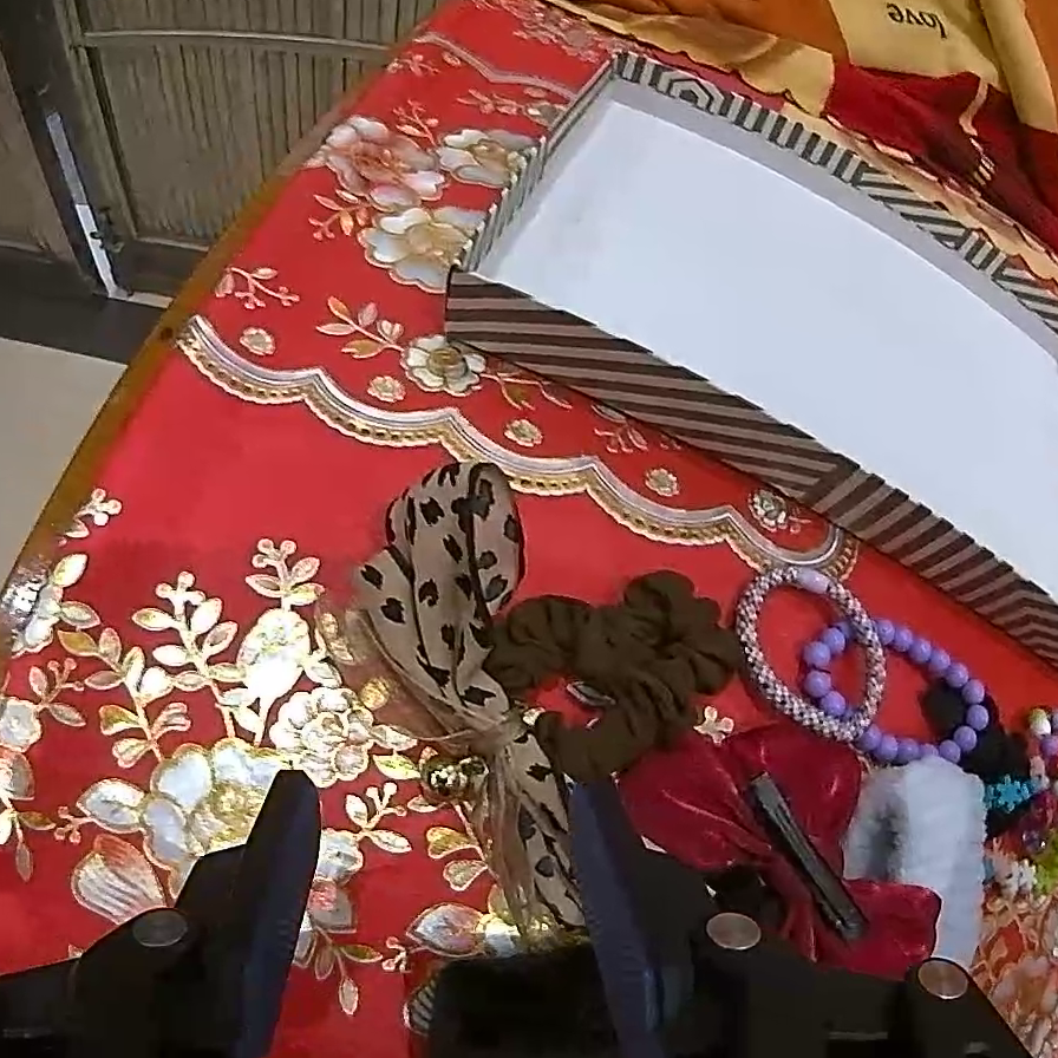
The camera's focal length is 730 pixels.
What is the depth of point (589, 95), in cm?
28.0
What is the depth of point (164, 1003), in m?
0.068
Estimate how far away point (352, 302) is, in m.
0.257
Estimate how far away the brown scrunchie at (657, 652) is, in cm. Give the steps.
Real size ≈ 4.7 cm
Edge pixels: (581, 601), (664, 744)
Apparent size = √((664 - 581)² + (744 - 601)²) = 165 px
Distance = focal length × real size / apparent size = 730 × 4.7 / 165 = 20.8 cm
